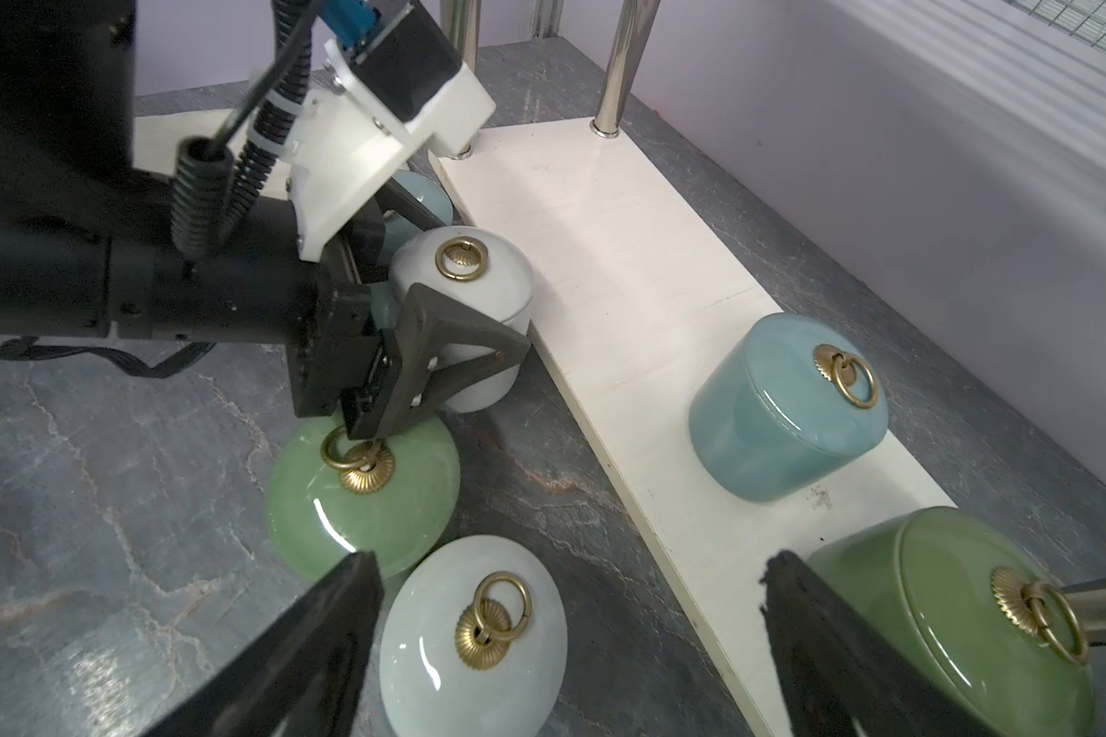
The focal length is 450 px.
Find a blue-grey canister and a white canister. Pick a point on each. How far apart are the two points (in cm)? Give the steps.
Blue-grey canister: at (787, 416), depth ~ 20.7 cm
White canister: at (462, 260), depth ~ 22.2 cm
Gap across the image ~ 16.8 cm
Depth gap = 22.2 - 20.7 = 1.5 cm
Distance = sqrt(gap across the image**2 + depth gap**2) = sqrt(16.8**2 + 1.5**2) = 16.9 cm
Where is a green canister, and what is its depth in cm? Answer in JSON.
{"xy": [934, 577], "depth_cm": 17.5}
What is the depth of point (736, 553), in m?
0.241
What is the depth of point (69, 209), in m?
0.129
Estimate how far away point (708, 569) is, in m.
0.233
